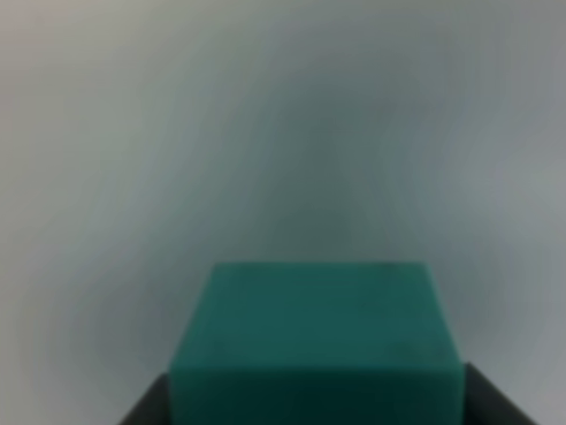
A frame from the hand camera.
[INFO] the spot at 338,214 camera range: 215 mm
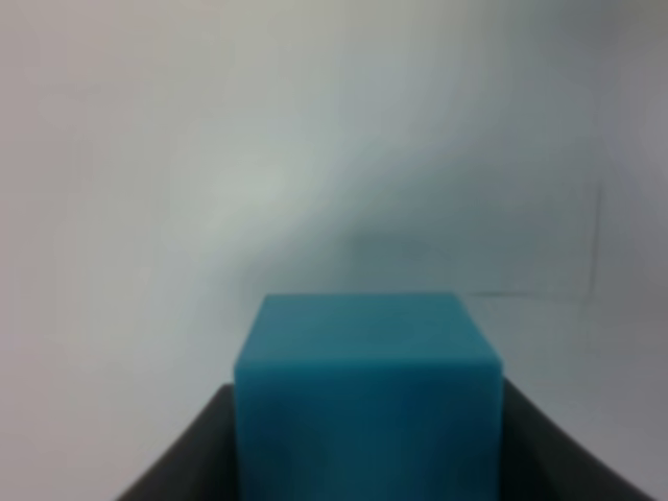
[INFO] the sky-blue cube at 365,387 camera range: 100 mm
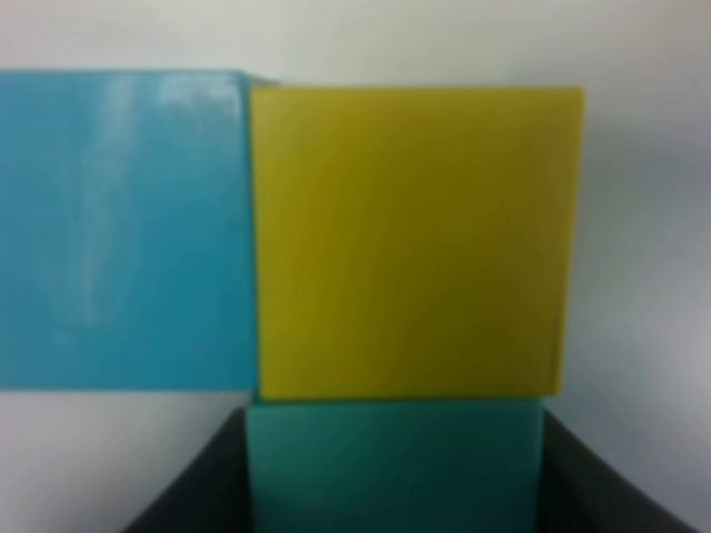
[INFO] the spot at 259,66 camera range: 114 mm
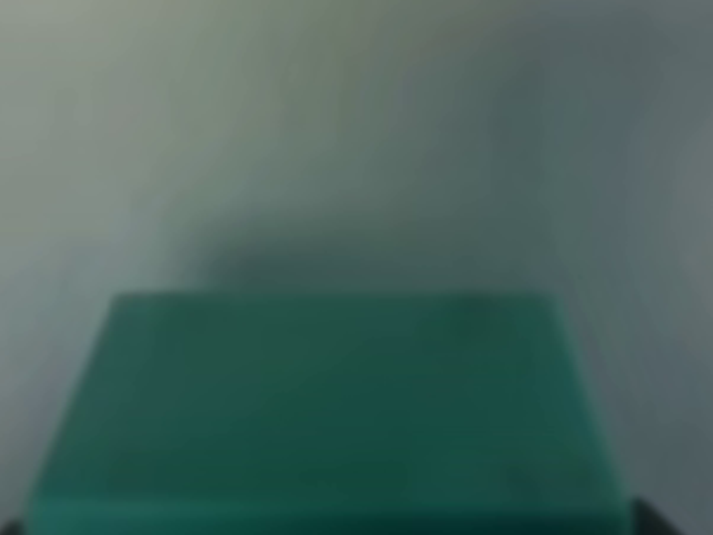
[INFO] the spot at 617,152 camera range: 164 mm
